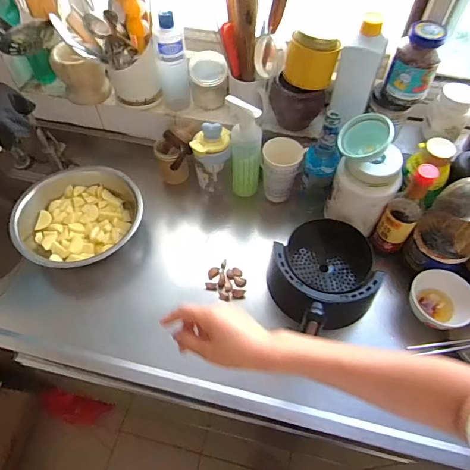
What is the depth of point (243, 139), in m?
0.815
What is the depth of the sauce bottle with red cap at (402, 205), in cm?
75.2
